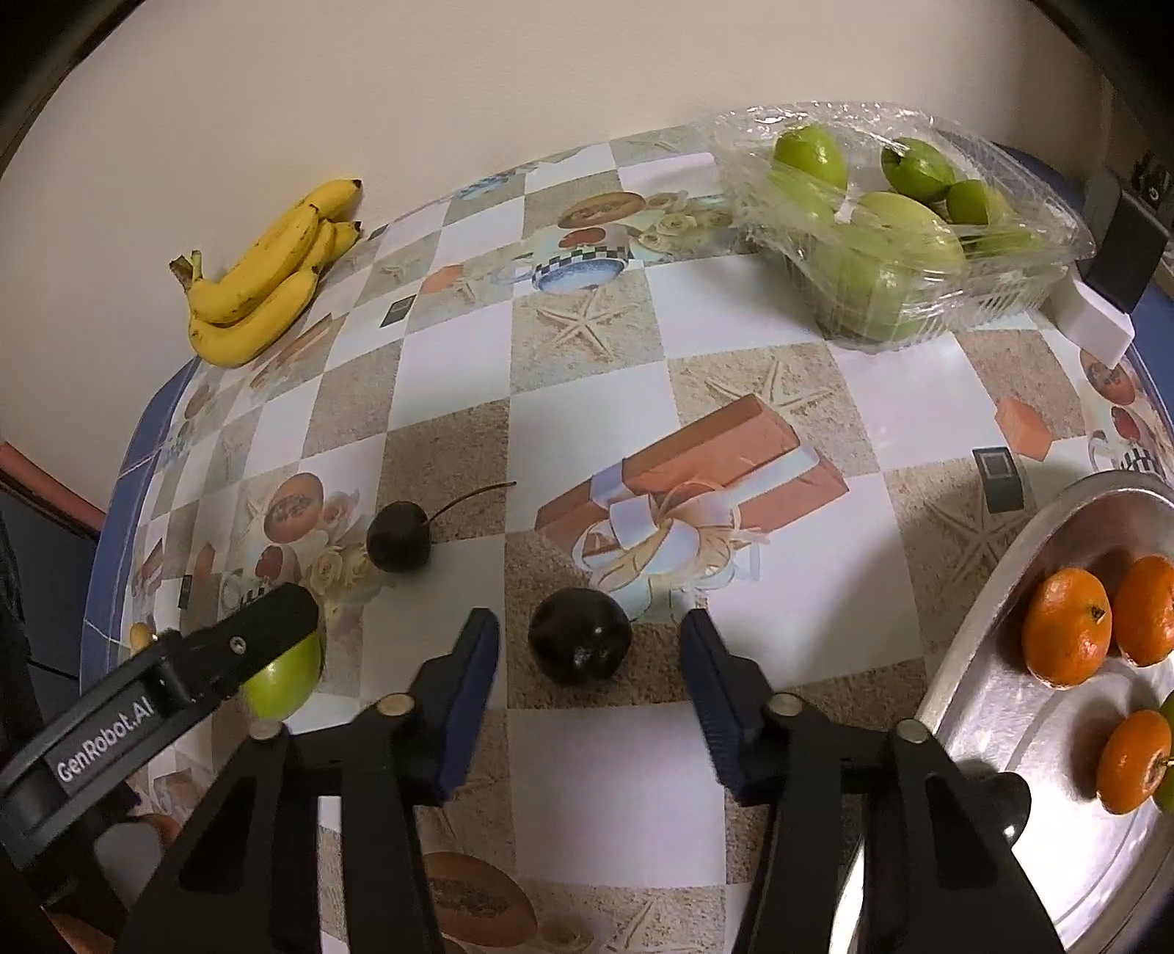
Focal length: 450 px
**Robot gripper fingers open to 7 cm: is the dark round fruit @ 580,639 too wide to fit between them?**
No.

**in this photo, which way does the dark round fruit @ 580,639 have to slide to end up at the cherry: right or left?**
Left.

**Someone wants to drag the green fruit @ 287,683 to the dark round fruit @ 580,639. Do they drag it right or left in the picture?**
Right.

